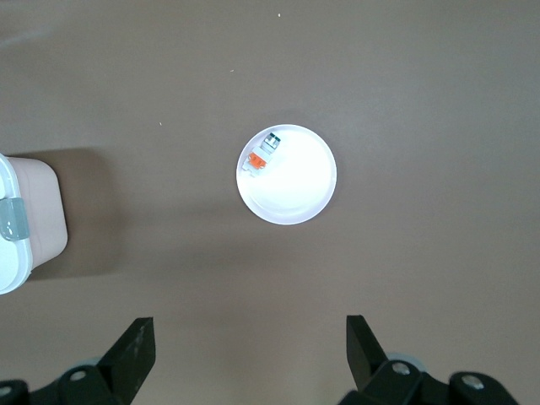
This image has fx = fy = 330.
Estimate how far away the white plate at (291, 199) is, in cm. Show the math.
Real span ≈ 18.5 cm
Opposite edges: (236, 174), (336, 174)
Span in the image = 336 - 236 = 100 px
Depth = focal length · real span / span in the image = 330 · 18.5 / 100 = 61.0 cm
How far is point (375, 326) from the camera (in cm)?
64.9
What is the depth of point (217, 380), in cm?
68.3
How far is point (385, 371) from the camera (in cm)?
10.4
